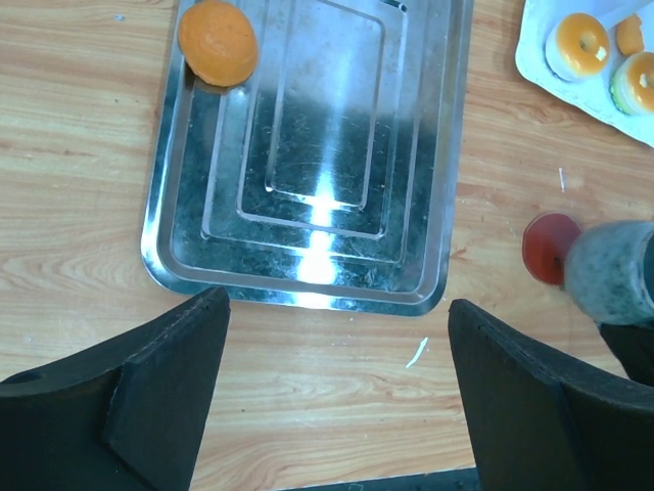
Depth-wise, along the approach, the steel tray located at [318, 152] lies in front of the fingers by 22 cm.
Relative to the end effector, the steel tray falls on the left.
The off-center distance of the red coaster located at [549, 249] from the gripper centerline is 22 cm to the right.
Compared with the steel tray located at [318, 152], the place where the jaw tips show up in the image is lower.
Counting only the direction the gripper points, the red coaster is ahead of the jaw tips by 22 cm.
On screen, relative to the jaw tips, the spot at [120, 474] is lower.
